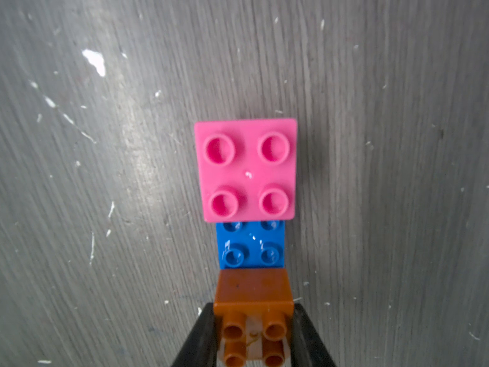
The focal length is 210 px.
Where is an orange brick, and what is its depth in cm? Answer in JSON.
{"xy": [252, 284], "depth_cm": 8.7}
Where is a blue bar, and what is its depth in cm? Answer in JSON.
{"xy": [250, 245], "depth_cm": 9.2}
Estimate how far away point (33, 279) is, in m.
0.12
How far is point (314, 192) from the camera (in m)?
0.11
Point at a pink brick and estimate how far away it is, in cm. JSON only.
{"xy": [245, 170], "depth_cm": 6.9}
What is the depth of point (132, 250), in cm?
12.0
